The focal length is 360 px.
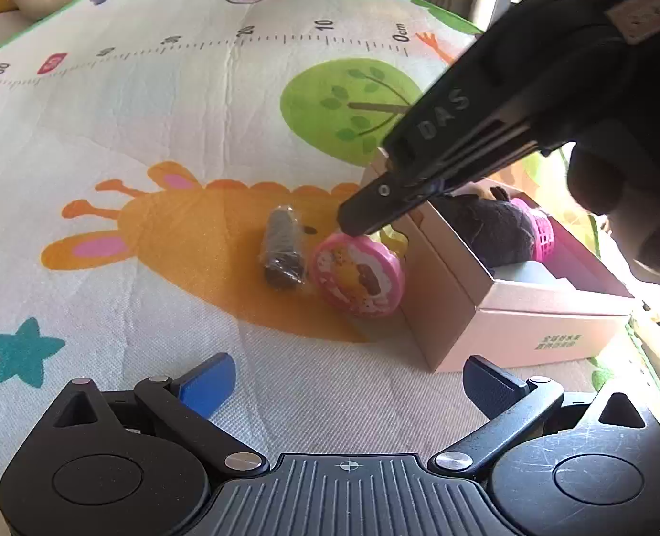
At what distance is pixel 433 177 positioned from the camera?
103 millimetres

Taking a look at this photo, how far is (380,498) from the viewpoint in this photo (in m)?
0.050

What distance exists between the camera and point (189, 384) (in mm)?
101

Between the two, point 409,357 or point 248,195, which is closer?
point 409,357

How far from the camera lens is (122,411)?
79 mm

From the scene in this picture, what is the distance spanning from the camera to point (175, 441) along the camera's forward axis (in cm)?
7.0

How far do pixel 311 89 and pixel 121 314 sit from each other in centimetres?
29.9

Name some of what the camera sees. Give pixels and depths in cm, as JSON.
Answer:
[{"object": "mat", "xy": [156, 123], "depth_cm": 32.4}, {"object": "box", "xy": [500, 319], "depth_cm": 17.3}, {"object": "pink-lidded cup", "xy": [356, 276], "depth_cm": 19.4}]

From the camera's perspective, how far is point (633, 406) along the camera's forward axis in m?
0.063

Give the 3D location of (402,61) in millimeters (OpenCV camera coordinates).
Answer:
(87, -255, 381)

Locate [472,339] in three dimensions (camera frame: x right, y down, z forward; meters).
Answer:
(0.076, 0.038, 0.178)

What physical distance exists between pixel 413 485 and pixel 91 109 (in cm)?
44.2

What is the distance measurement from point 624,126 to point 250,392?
0.569 ft

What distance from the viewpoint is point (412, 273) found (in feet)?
0.746

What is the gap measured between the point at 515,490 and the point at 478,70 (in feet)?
0.307

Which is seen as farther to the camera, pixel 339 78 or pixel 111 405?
pixel 339 78

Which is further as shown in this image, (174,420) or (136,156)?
(136,156)

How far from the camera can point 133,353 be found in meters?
0.148
